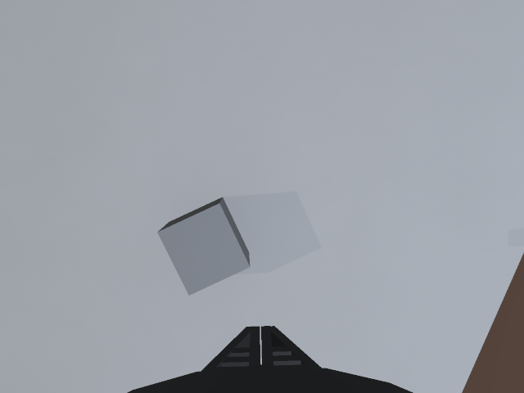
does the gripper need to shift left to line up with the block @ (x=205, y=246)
yes
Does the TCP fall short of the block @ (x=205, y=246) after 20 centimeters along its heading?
no
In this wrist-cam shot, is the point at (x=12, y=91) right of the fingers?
no
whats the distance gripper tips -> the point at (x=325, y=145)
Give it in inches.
about 5.5 inches
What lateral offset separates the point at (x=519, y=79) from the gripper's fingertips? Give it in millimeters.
right: 159 millimeters
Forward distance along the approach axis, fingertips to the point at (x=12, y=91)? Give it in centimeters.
about 10.9 centimeters
